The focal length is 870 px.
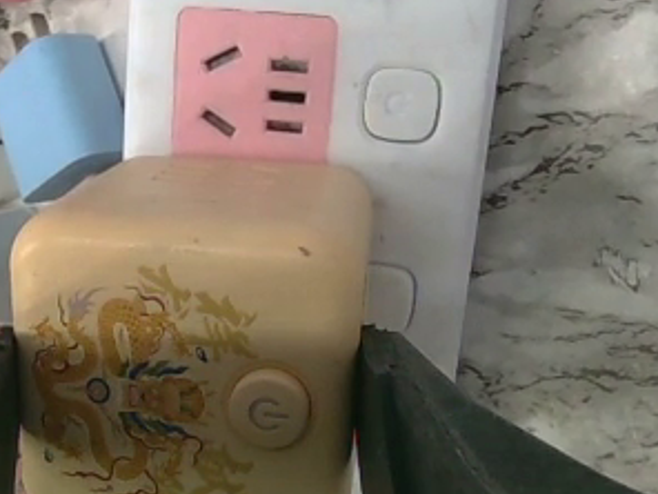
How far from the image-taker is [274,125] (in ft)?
0.595

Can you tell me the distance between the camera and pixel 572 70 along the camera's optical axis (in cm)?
19.4

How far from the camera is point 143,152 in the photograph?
18.7 centimetres

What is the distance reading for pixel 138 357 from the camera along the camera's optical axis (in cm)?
13.3

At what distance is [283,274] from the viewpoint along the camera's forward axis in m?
0.128

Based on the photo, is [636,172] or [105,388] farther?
[636,172]

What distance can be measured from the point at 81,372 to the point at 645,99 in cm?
12.7

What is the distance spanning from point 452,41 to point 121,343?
0.291 feet

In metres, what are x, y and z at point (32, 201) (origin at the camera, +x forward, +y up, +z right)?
(0.283, 0.015, -0.099)

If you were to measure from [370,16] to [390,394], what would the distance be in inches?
3.36

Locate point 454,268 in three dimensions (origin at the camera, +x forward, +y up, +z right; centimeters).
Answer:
(18.4, -0.4, 2.5)

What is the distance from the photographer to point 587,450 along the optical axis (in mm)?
206

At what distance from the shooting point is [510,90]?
203mm

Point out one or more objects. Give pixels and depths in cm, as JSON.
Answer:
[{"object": "tan cube plug", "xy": [187, 346], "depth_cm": 13.2}]

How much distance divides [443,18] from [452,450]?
4.06 inches

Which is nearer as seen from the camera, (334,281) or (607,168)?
(334,281)

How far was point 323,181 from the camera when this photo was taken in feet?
0.538

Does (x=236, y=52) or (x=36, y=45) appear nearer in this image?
(x=236, y=52)
